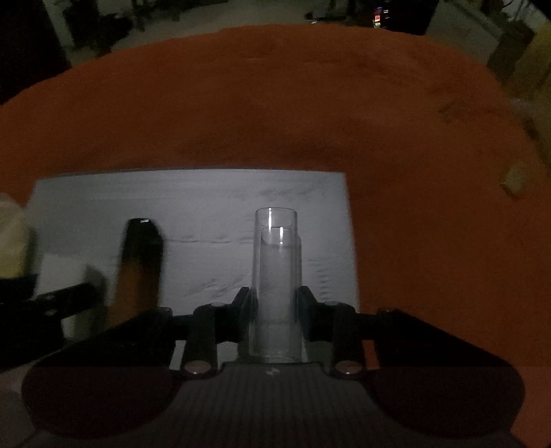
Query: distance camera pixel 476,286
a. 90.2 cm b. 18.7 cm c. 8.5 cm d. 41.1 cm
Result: b
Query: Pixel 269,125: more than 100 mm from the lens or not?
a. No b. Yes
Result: b
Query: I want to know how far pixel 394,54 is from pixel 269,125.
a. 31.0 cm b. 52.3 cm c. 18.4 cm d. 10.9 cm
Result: a
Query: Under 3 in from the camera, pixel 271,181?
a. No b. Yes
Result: a
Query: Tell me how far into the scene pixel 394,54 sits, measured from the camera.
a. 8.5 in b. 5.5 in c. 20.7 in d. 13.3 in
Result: d
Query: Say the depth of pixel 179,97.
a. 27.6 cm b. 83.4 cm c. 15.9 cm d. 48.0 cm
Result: a
